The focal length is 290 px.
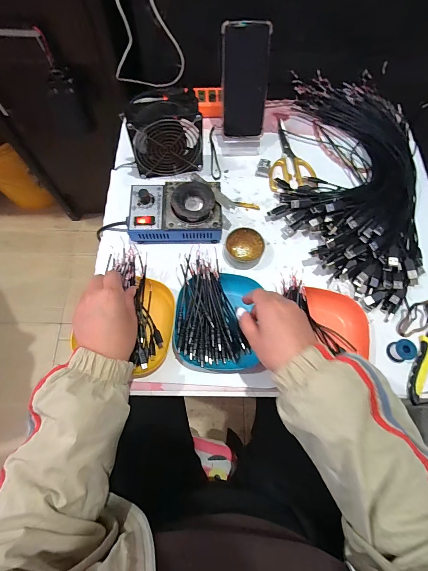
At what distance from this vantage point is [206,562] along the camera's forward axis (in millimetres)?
234

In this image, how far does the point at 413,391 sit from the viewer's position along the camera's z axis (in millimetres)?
414

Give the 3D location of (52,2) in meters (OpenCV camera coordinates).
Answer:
(-0.258, -0.452, 0.468)

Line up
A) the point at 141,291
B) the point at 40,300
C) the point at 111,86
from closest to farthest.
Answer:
the point at 141,291, the point at 111,86, the point at 40,300

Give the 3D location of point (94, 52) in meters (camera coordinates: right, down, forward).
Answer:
(-0.223, -0.436, 0.548)

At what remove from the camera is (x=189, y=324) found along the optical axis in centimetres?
42.0

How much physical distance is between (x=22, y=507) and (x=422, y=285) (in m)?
0.593

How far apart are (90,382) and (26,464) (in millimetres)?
90

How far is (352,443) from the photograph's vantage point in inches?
10.03

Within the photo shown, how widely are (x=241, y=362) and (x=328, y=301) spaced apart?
16.6cm

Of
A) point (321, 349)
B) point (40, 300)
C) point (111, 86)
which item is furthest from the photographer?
point (40, 300)

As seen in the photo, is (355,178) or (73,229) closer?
(355,178)

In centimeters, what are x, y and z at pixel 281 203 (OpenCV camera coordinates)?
(11.7, -14.3, 51.1)

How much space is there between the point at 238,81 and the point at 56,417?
0.567 metres

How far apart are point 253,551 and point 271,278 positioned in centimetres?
33.5

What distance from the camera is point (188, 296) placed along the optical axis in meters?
0.431

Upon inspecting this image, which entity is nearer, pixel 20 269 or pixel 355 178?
pixel 355 178

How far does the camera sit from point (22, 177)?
41.34 inches

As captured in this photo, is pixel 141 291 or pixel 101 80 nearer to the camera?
pixel 141 291

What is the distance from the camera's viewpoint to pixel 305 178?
1.775 ft

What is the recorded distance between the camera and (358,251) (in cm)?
45.2

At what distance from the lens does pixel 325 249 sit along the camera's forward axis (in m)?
0.470

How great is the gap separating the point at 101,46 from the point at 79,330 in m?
0.538
